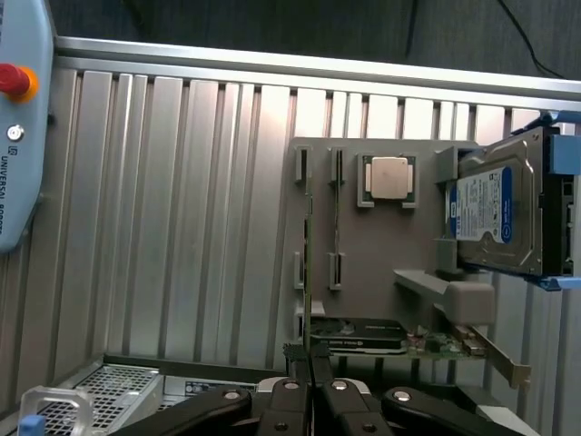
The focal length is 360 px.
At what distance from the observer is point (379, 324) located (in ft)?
1.121

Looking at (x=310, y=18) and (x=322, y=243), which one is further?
(x=310, y=18)

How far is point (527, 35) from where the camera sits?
1310 millimetres

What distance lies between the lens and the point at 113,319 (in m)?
0.386

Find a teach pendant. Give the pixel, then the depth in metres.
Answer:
[18, 118], 0.358 metres

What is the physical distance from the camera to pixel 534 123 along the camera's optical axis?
0.818ft

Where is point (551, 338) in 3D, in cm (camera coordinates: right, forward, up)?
(28.9, 39.0, -12.8)

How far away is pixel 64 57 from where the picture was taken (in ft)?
1.292

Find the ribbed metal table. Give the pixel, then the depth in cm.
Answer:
(182, 227), 38.9 cm

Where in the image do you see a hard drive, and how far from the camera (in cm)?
(495, 213), 28.6 cm

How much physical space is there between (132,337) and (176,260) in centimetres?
9.7

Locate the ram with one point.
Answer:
[309,272]

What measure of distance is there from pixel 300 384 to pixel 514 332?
0.378 metres

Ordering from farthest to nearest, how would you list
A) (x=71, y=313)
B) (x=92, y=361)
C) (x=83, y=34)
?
(x=83, y=34) → (x=71, y=313) → (x=92, y=361)

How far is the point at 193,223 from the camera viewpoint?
0.389 meters

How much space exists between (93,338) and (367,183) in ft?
1.107

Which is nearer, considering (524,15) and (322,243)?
(322,243)

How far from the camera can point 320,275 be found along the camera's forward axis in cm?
37.9

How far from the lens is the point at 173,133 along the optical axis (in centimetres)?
39.1

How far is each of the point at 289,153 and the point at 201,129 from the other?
0.328 ft

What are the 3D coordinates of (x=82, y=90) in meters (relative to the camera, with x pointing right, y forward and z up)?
(-0.231, 0.393, 0.147)

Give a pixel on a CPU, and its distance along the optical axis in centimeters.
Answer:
(390, 177), 36.9 centimeters
